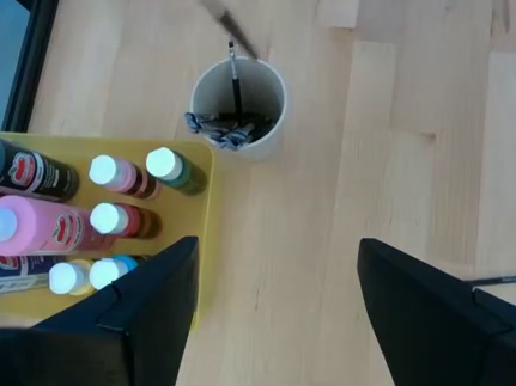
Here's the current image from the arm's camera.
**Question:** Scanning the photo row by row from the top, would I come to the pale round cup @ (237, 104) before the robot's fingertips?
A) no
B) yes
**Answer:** B) yes

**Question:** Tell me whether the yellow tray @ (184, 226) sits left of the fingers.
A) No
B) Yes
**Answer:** B) Yes

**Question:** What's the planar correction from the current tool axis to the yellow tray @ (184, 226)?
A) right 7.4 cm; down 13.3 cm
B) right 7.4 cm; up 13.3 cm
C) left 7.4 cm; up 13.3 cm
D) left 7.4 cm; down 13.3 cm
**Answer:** D) left 7.4 cm; down 13.3 cm

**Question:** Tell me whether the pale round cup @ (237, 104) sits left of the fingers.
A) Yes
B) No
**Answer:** A) Yes

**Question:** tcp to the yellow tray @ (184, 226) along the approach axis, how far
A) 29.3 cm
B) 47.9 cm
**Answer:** A) 29.3 cm

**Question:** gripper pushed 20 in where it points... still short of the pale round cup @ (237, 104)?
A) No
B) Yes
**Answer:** A) No

